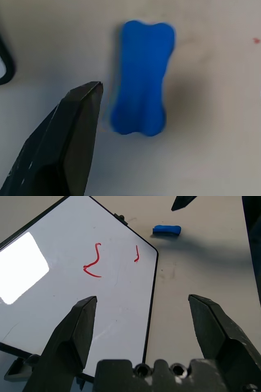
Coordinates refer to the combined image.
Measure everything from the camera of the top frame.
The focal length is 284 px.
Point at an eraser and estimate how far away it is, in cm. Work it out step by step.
Position in the image: (142, 78)
Opposite edges: (133, 132), (146, 23)
Size in pixels = √((146 - 133)² + (132 - 23)²) = 110 px
Physical size ≈ 6.3 cm
Depth = focal length × physical size / size in pixels = 284 × 6.3 / 110 = 16.3 cm
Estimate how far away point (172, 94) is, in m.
0.167
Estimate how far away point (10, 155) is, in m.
0.172
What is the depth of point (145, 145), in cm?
16.4
